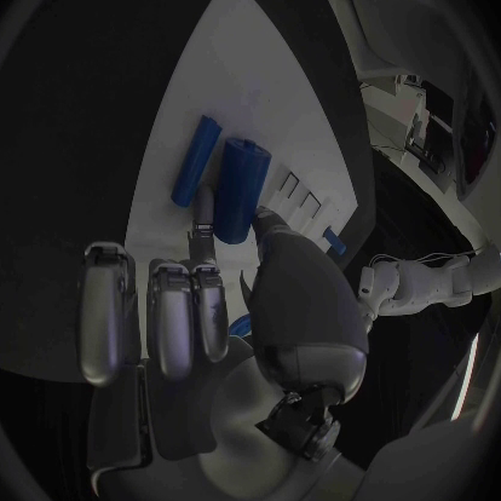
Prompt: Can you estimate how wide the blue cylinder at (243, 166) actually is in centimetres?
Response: 3.0 centimetres.

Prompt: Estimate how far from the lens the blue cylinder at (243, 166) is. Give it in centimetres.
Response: 9.9 centimetres.

